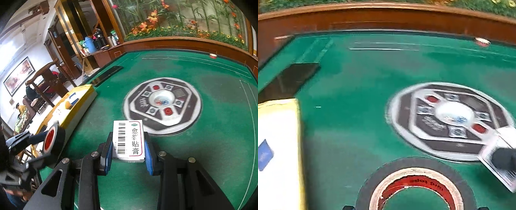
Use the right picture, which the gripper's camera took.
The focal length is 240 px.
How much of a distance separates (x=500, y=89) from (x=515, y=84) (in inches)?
2.23

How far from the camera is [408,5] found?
3.950ft

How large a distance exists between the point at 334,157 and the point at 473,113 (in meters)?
0.214

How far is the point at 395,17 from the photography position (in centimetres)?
124.2

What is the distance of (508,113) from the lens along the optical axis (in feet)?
1.137

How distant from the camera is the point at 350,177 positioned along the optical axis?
0.239 meters

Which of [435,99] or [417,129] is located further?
[435,99]

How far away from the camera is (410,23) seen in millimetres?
1258

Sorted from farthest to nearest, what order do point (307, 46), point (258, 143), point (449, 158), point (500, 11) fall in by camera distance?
point (500, 11), point (307, 46), point (449, 158), point (258, 143)

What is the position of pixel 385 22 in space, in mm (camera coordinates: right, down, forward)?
(-18, -464, 1255)

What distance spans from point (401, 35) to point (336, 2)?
0.792 m

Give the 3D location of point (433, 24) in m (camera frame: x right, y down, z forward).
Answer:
(0.245, -0.460, 1.254)

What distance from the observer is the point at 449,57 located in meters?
0.534

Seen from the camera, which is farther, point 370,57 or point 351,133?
point 370,57

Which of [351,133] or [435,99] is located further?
[435,99]

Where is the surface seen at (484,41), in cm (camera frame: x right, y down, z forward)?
(27.6, -19.5, 63.0)

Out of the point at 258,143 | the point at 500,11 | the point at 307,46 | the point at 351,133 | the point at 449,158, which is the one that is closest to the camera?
the point at 258,143

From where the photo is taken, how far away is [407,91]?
15.27 inches

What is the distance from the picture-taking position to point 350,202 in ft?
0.696

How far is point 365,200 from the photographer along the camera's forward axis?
0.343 ft

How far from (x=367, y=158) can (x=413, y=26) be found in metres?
1.134

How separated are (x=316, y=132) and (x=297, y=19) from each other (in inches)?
46.00

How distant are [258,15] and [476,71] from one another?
53.20 inches
